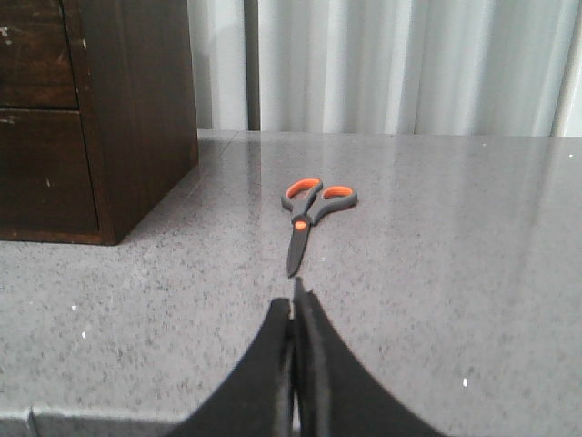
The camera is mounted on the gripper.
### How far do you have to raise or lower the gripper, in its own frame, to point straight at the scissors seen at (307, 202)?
3.3 inches down.

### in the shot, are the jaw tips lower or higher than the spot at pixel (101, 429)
Higher.

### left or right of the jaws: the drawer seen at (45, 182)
Left.

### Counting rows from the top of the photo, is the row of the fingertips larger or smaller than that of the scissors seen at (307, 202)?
Larger.

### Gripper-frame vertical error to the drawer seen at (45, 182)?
1.4 inches down.

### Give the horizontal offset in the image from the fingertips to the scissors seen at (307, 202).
0.6 inches right.

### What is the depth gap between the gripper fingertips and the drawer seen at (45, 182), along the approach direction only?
9.6 inches.

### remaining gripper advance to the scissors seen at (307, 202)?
13.0 inches.

